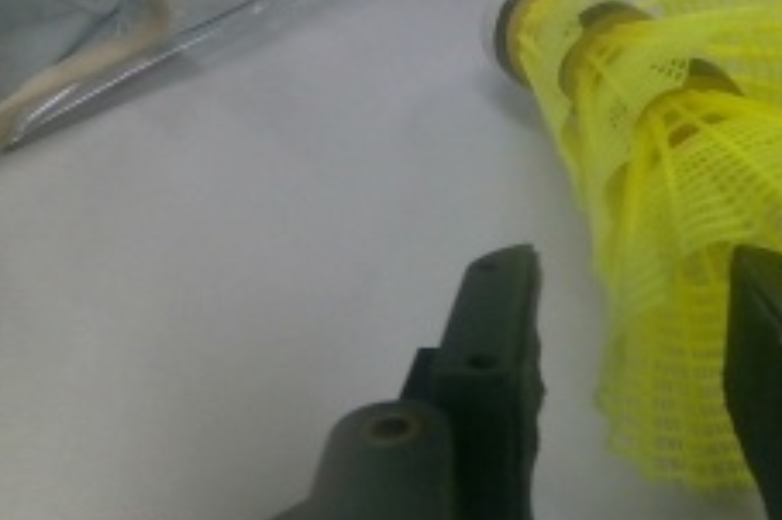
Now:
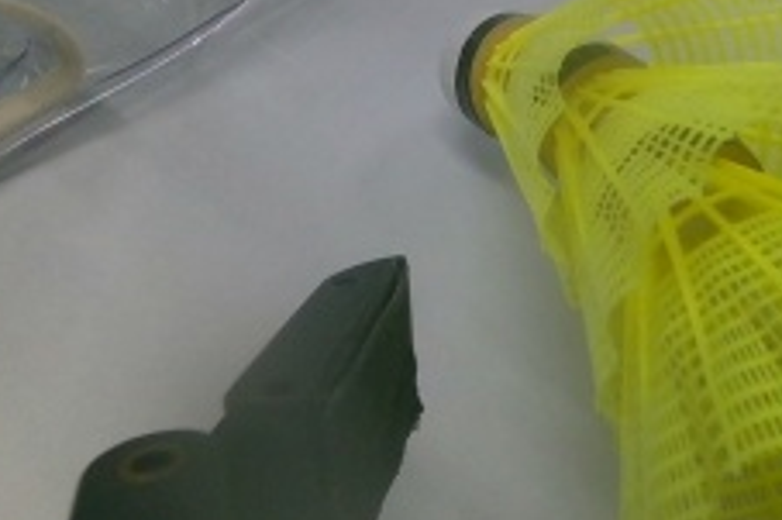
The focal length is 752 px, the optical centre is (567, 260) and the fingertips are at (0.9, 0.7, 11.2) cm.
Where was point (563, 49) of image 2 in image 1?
[585, 4]
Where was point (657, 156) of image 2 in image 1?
[654, 69]
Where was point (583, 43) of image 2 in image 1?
[603, 0]
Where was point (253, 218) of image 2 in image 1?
[311, 152]
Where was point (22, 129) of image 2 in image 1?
[114, 70]
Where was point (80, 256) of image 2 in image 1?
[160, 178]
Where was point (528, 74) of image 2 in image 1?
[556, 24]
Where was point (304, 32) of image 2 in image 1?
[362, 0]
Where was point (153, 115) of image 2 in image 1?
[225, 65]
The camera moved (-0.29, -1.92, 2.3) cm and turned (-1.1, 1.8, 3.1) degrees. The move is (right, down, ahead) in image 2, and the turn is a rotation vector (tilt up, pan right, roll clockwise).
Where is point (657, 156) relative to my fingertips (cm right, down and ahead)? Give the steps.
Same point in image 1: (654, 69)
Lens distortion: small
Corrected for the turn = (654, 69) rotated by (1.1, -1.8, -3.1) degrees = (620, 50)
Disparity in y = 50 - 156 = -106 px
Pixels from centre = 50 - 260 = -210 px
Depth = (focal length * move down - pixels from centre * move ahead) / disparity = (752 * (-1.92) - (-210) * 2.3) / (-106) = (-1443.84 - (-483)) / (-106) = -960.84 / (-106) = 9.1 cm
Right of the camera = (x - centre x) * depth / focal length = (657 - 567) * 9.1 / 752 = 1.1 cm
Down from the camera = (y - centre y) * depth / focal length = (156 - 260) * 9.1 / 752 = -1.3 cm
Offset = (right, down, depth) - fingertips = (1.1, -1.3, 9.1) - (0.9, 0.7, 11.2) = (0.2, -2.0, -2.1) cm
Is that point where the fingertips would close? no
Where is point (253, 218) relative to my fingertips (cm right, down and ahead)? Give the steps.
Same point in image 1: (311, 152)
Lens distortion: small
Corrected for the turn = (311, 152) rotated by (1.1, -1.8, -3.1) degrees = (278, 151)
Disparity in y = 151 - 218 = -67 px
Pixels from centre = 151 - 260 = -109 px
Depth = (focal length * move down - pixels from centre * move ahead) / disparity = (752 * (-1.92) - (-109) * 2.3) / (-67) = (-1443.84 - (-250.7)) / (-67) = -1193.14 / (-67) = 17.8 cm
Right of the camera = (x - centre x) * depth / focal length = (253 - 567) * 17.8 / 752 = -7.4 cm
Down from the camera = (y - centre y) * depth / focal length = (218 - 260) * 17.8 / 752 = -1.0 cm
Offset = (right, down, depth) - fingertips = (-7.4, -1.0, 17.8) - (0.9, 0.7, 11.2) = (-8.3, -1.7, 6.6) cm
Is that point where the fingertips would close? no
